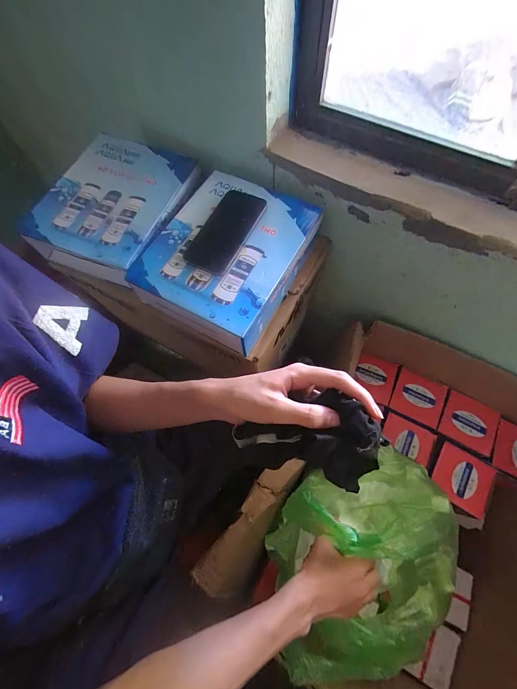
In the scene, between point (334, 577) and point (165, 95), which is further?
point (165, 95)

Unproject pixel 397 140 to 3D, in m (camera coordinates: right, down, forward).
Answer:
(0.210, -0.309, 0.415)

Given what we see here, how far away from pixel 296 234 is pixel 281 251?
0.045 meters

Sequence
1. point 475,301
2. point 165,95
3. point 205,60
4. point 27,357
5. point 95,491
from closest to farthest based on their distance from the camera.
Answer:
point 27,357 < point 95,491 < point 205,60 < point 475,301 < point 165,95

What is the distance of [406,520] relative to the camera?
1.523 feet

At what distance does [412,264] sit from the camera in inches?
19.27

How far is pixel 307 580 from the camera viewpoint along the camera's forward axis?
0.360 m

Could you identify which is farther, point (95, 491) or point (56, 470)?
point (95, 491)

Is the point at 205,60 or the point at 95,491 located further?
the point at 205,60

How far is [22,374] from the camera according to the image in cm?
24.5

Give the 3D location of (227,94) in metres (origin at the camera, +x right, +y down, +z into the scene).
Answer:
(-0.056, -0.449, 0.493)

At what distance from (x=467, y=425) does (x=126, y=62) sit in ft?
3.585

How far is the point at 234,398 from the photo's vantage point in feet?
0.833

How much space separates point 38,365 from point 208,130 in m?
0.658

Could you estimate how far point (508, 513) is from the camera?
0.708 meters

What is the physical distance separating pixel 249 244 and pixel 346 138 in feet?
0.821

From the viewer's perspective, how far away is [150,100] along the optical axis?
656 millimetres

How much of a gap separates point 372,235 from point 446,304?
209 mm

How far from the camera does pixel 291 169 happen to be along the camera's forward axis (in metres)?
0.464

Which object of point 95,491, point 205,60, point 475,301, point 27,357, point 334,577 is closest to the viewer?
point 27,357

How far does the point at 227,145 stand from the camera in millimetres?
673

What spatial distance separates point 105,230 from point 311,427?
0.474 m

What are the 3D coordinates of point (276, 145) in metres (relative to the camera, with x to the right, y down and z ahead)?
(0.031, -0.353, 0.488)
